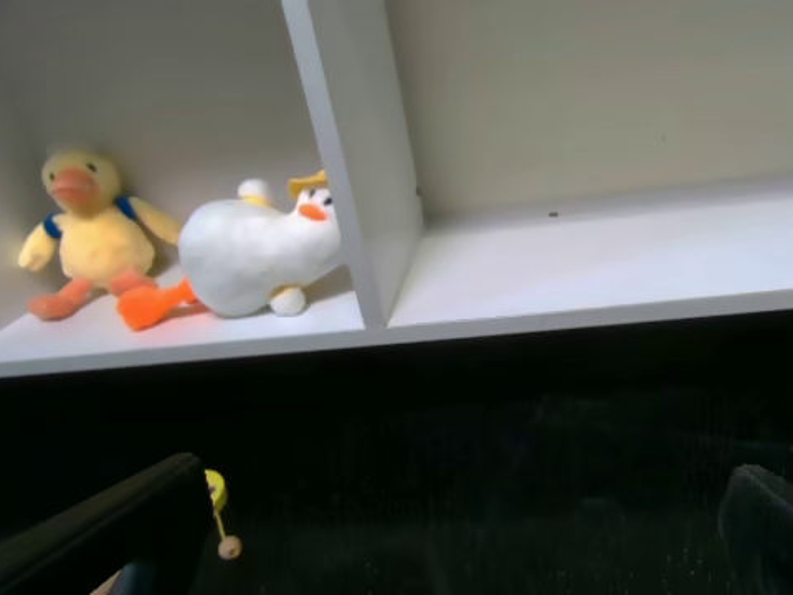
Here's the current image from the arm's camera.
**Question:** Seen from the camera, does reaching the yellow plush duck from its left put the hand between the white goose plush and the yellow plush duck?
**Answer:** No.

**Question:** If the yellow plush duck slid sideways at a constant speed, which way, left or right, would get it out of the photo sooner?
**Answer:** Left.

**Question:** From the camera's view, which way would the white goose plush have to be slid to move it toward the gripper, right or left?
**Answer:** Right.

